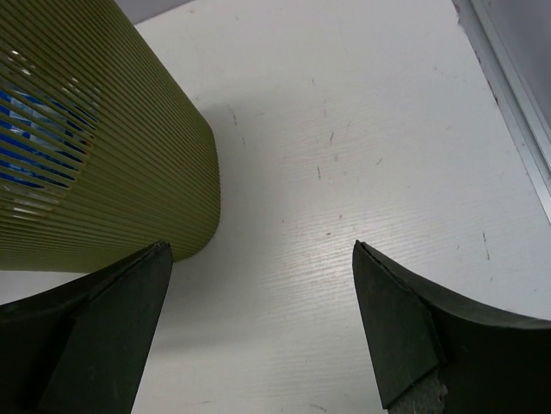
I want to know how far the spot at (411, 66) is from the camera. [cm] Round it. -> 37 cm
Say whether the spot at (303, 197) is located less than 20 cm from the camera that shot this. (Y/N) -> N
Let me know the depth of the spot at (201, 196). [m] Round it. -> 0.35 m
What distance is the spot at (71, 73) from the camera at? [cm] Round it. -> 19 cm
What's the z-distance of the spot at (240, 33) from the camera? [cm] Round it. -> 46 cm
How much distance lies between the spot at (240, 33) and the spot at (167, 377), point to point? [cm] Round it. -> 44 cm
